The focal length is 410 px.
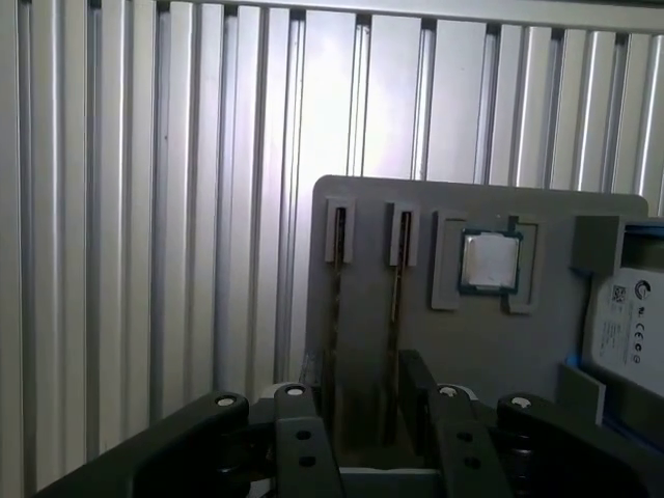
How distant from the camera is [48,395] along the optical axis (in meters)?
0.258

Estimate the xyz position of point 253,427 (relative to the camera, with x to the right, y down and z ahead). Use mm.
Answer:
(-20, 44, 104)

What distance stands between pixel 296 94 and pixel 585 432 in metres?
0.218

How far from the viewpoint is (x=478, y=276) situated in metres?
0.236

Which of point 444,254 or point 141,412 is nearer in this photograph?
point 444,254

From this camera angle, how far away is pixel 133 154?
245 mm

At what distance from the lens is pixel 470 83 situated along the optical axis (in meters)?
0.245

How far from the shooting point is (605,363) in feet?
0.750

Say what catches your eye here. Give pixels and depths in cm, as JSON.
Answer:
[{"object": "flat grey plastic holder plate", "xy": [467, 342], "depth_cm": 25.1}, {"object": "ram stick", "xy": [395, 309], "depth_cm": 24.5}]

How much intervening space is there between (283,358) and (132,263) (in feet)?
0.363

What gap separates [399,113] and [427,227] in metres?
0.071

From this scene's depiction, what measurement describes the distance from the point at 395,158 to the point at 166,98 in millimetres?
142

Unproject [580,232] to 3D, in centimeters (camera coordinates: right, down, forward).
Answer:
(14.6, -1.2, 24.0)

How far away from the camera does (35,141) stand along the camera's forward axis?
9.58 inches

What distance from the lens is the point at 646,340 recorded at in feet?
0.663

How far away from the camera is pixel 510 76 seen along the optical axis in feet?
0.804
